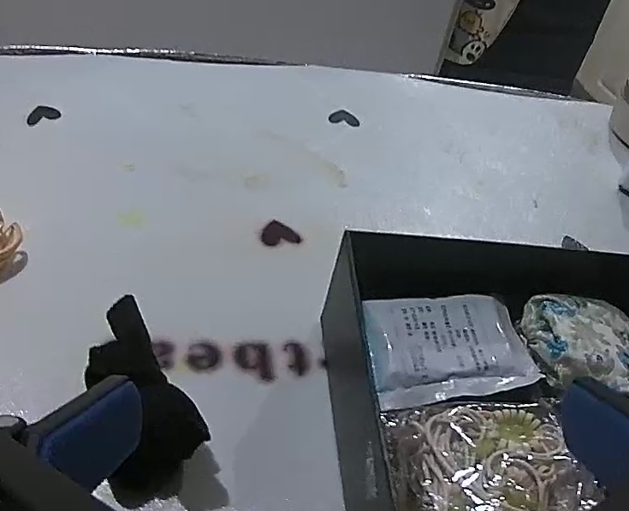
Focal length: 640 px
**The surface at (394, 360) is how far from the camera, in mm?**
323mm

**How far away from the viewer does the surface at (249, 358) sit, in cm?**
35cm

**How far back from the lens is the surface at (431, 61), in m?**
1.30m

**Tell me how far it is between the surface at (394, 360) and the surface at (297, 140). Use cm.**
25cm

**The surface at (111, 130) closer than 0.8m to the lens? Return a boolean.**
true

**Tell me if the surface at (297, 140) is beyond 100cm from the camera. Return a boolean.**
false

